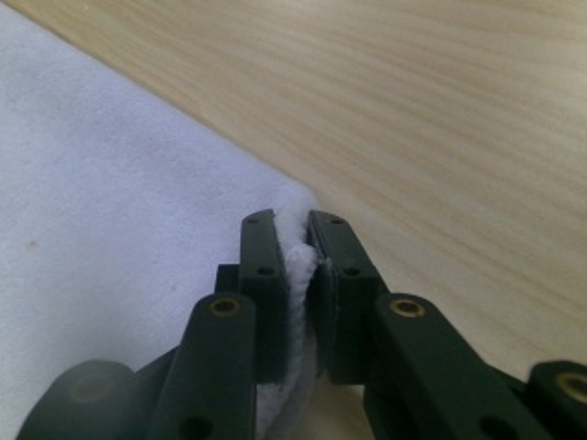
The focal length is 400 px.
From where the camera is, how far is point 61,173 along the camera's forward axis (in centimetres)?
12.1

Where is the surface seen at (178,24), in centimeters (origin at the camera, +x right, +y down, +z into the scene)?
(-4.8, -8.2, 16.2)

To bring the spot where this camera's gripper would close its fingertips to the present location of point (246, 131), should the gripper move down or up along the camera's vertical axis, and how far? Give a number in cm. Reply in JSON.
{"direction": "up", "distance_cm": 3.9}

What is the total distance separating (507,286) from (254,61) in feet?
0.372

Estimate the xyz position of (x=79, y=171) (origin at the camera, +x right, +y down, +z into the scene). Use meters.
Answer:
(-0.068, -0.016, 0.121)

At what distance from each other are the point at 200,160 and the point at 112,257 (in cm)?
3.8

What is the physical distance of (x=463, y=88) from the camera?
0.141 metres

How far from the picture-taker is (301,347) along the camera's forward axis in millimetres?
86

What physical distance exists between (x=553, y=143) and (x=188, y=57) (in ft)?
0.427

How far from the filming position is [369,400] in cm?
7.4

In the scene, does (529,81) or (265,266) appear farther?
(529,81)

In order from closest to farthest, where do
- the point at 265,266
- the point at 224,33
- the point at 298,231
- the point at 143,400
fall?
the point at 143,400
the point at 265,266
the point at 298,231
the point at 224,33

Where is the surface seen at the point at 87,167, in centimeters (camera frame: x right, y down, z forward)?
(-6.6, -1.7, 12.1)

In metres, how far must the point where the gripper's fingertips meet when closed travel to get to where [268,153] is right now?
0.037

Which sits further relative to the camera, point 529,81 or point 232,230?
point 529,81

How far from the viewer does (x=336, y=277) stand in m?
0.075

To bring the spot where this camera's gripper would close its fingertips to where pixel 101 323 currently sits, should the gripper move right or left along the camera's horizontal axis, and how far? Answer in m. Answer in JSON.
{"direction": "left", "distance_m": 0.045}

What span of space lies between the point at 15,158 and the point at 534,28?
0.618ft

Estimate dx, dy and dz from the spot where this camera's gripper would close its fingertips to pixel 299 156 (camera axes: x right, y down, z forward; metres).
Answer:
(0.004, -0.029, 0.019)

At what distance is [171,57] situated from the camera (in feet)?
0.505

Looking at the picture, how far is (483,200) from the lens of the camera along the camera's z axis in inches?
4.83

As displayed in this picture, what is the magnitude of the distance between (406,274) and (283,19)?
11.2 cm

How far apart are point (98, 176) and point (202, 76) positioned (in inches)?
2.27

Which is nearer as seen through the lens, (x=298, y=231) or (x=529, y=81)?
(x=298, y=231)

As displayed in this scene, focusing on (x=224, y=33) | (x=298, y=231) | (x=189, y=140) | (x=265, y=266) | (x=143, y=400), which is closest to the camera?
(x=143, y=400)

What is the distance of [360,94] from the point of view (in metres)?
0.142

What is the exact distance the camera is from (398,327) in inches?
2.55
